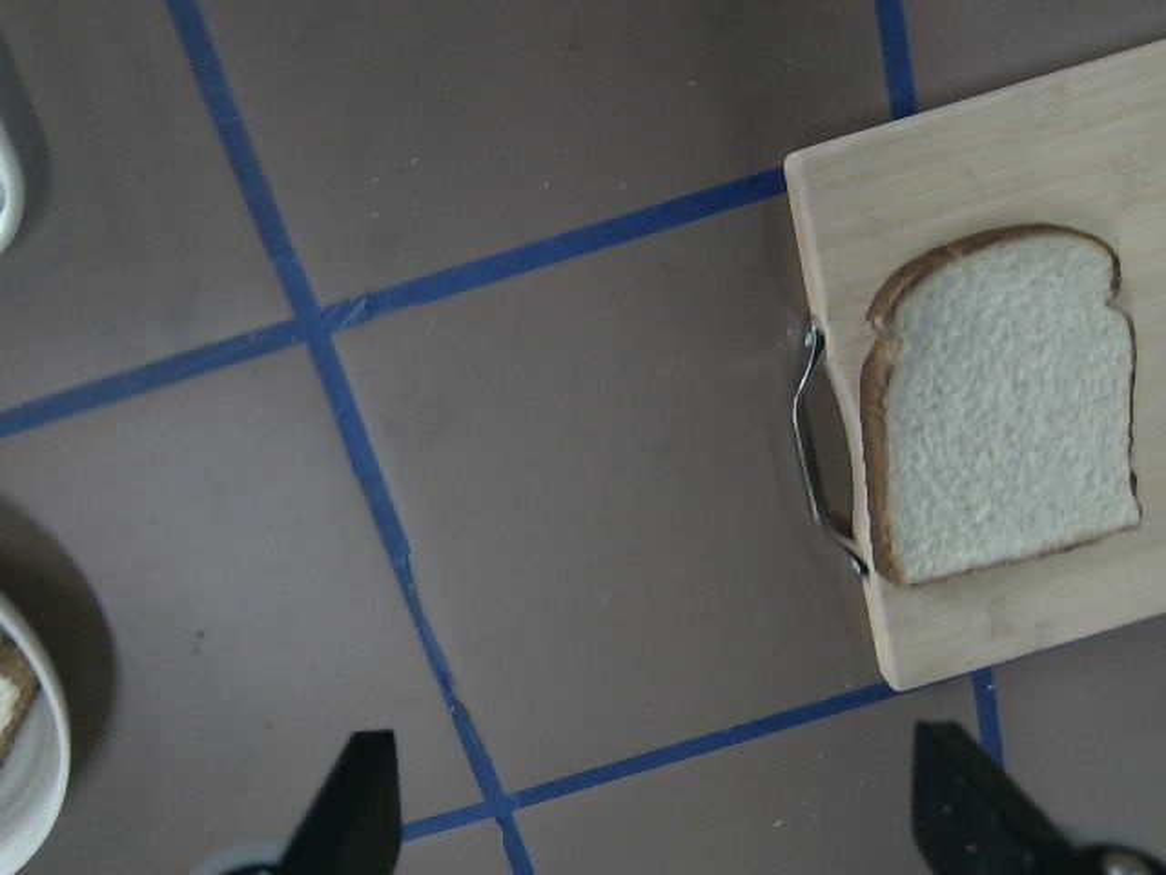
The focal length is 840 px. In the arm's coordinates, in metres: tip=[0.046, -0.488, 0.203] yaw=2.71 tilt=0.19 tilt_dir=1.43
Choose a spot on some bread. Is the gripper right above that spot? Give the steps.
Bread: pixel (997, 369)
Where the gripper would land: (589, 451)
Gap right in the image ≈ 0.157 m
Gap up in the image ≈ 0.035 m
Image right, in the arm's axes = (cos(yaw), sin(yaw)) = (cos(2.71), sin(2.71)) = (-0.908, 0.418)
Image up, in the arm's axes = (-sin(yaw), cos(yaw)) = (-0.418, -0.908)
Move = gap right · image right + gap up · image up = 0.157 · (-0.908, 0.418) + 0.035 · (-0.418, -0.908) = (-0.157, 0.034) m
Target = tip + move = (0.046, -0.488) + (-0.157, 0.034) = (-0.111, -0.454) m
Distance to move = √((-0.157)² + 0.034²) = 0.161 m
Lined up (within 0.02 m)? 0.161 ≥ 0.02, so no
